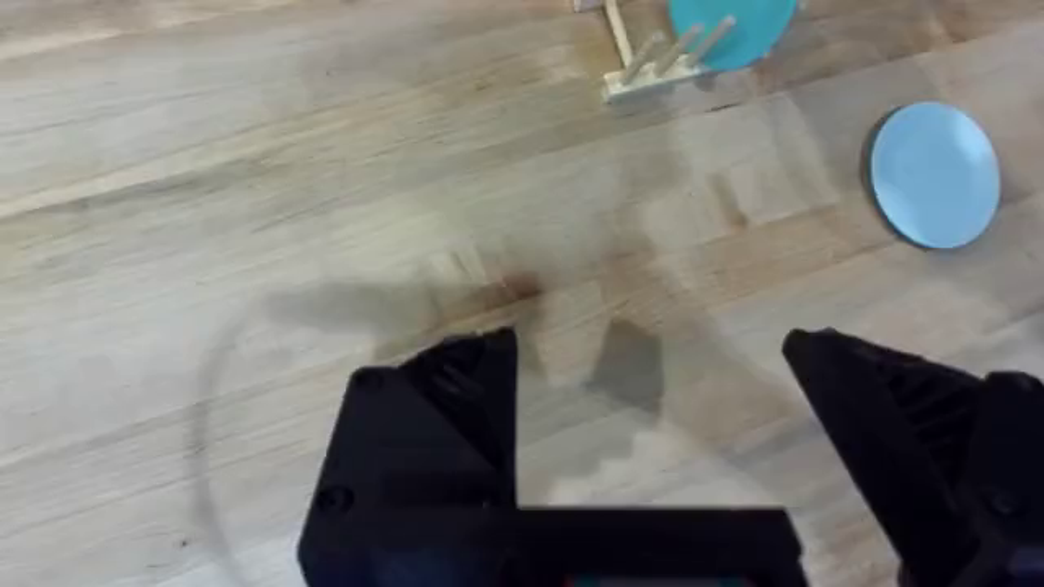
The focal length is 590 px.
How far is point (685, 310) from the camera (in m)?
0.418
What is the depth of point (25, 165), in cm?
34.9
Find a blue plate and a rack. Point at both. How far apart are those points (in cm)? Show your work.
Blue plate: at (933, 173), depth ≈ 45.9 cm
Rack: at (653, 69), depth ≈ 41.1 cm
Offset in the image plane ≈ 23.6 cm
Depth offset = 45.9 - 41.1 = 4.8 cm
Total distance = √(offset in the image plane² + depth offset²) = √(23.6² + 4.8²) = 24.1 cm
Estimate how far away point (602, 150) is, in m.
0.416
